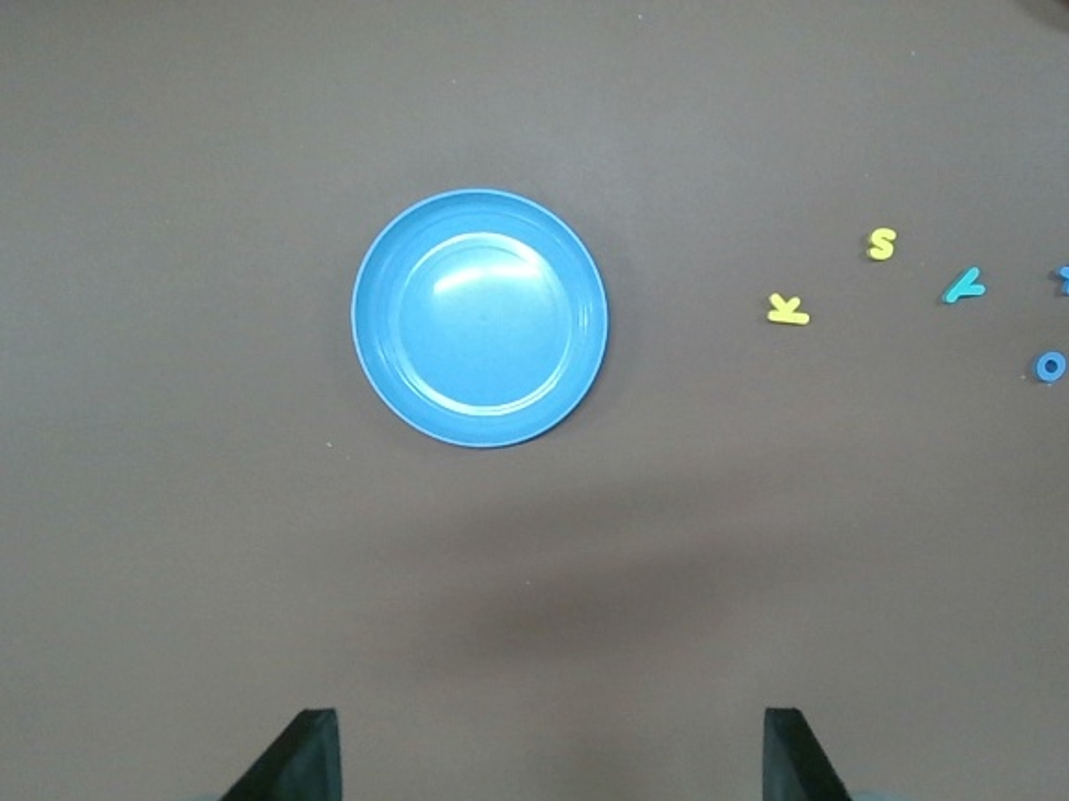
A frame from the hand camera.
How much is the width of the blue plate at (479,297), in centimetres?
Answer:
That'd be about 19.6 centimetres.
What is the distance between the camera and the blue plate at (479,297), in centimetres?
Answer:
56.9 centimetres from the camera.
